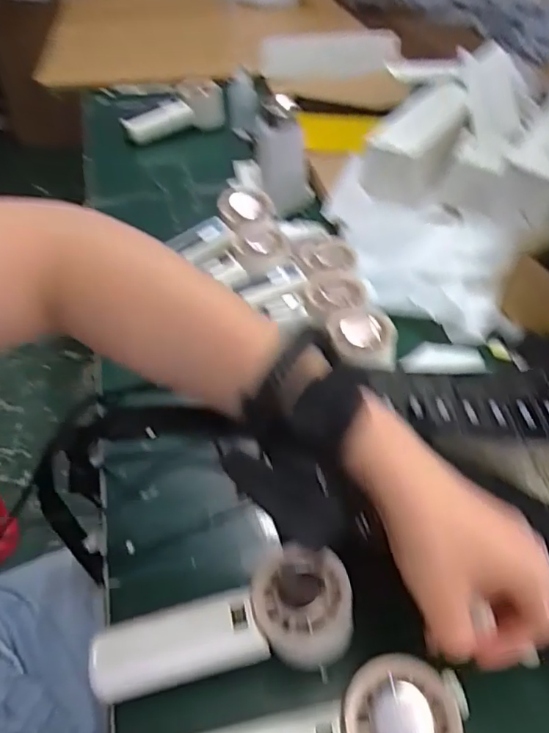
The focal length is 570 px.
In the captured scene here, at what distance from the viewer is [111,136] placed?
2.947 ft

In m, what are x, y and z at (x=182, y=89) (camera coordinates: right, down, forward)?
(-0.138, -0.417, 0.877)

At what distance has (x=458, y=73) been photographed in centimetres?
81.8

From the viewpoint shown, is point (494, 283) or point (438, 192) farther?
point (438, 192)

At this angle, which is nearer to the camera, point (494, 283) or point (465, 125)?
point (494, 283)

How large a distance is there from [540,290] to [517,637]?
33.0 centimetres

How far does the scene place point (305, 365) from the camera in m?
0.277

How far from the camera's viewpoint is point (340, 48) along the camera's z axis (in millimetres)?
924

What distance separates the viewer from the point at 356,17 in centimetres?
130.0

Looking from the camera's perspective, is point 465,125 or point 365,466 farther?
point 465,125

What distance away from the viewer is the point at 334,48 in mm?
919

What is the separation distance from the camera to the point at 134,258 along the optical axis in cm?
28.9

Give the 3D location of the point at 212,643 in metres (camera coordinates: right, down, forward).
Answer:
(-0.036, 0.161, 0.329)

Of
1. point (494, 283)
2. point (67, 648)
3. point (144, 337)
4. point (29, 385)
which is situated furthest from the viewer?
point (29, 385)

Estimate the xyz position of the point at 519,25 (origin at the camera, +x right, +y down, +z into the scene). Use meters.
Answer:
(0.489, -0.680, 1.131)

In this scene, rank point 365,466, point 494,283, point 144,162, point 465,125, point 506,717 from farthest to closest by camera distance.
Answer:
point 144,162 > point 465,125 > point 494,283 > point 506,717 > point 365,466

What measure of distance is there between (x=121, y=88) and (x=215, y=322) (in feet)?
2.925

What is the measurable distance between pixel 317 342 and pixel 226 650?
0.188 metres

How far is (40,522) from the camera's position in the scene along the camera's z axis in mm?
1222

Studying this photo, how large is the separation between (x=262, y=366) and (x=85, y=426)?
0.285 metres

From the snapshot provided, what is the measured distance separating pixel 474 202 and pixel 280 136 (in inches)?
9.33

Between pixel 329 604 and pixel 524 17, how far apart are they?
48.79 inches

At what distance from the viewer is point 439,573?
260mm
